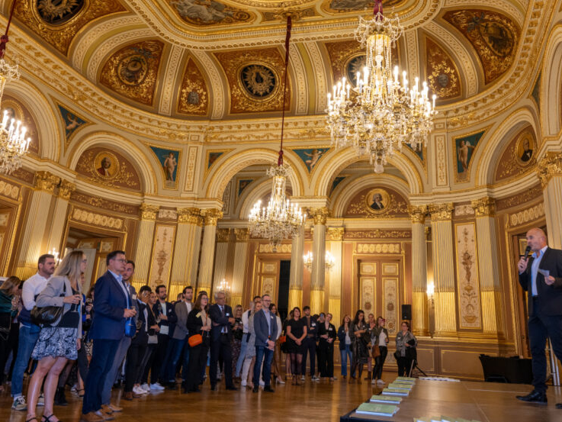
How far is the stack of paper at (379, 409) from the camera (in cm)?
335.9
